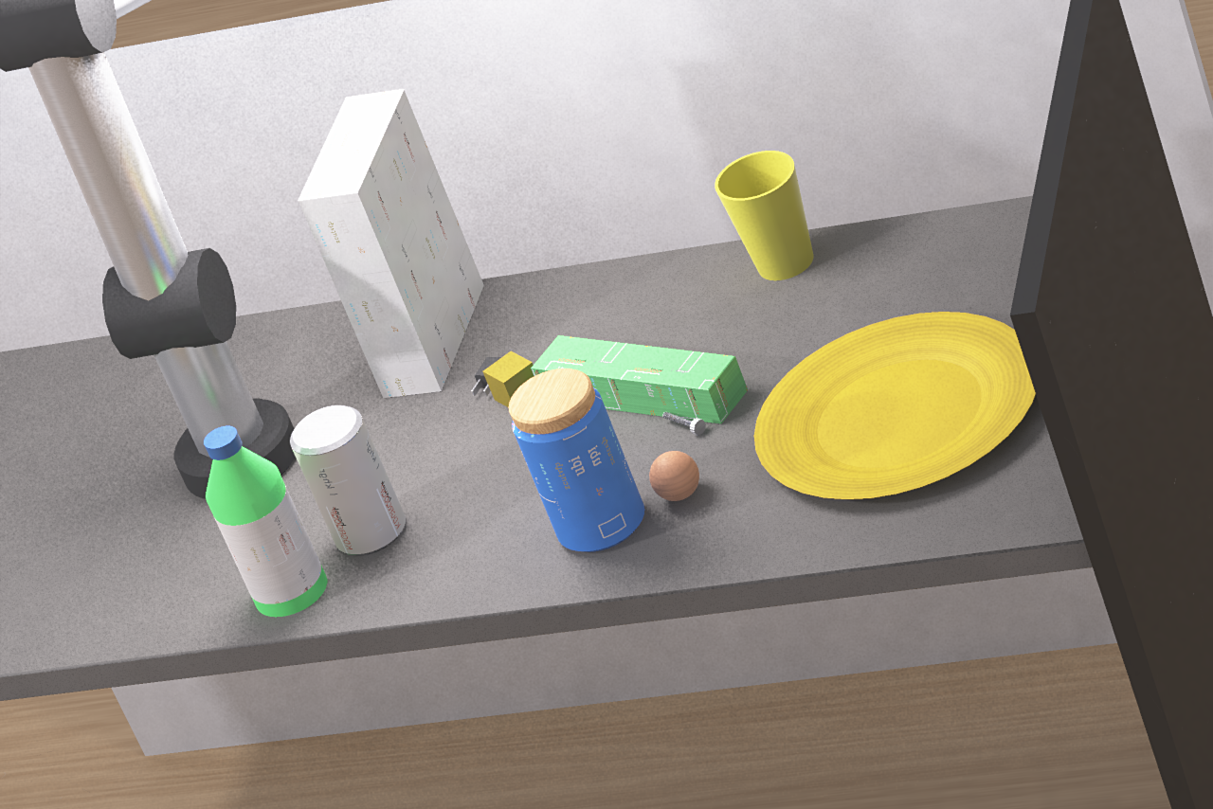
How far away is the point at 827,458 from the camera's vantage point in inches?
150.60

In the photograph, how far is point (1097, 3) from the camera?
383.8 centimetres

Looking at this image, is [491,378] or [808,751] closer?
[491,378]

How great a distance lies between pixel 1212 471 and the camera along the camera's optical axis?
4.03 meters

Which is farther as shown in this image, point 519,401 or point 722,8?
point 722,8

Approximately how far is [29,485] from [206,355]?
285mm

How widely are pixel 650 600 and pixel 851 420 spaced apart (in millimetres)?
248

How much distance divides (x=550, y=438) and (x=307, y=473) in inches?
9.87

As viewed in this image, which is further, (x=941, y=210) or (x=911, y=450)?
(x=941, y=210)

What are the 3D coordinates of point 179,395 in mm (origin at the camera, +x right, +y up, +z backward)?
(-381, 8, -4032)

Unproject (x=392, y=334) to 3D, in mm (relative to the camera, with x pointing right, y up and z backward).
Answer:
(-193, 63, -4070)

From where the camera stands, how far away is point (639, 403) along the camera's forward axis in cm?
396.4

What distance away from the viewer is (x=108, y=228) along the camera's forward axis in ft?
12.90

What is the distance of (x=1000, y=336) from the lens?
3.87 metres

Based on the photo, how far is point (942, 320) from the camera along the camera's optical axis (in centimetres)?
391.8

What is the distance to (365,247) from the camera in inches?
157.98

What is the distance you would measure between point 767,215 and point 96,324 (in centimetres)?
92.2

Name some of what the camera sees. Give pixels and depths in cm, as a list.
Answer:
- cup [768,212]: 401.8 cm
- box [651,377]: 394.2 cm
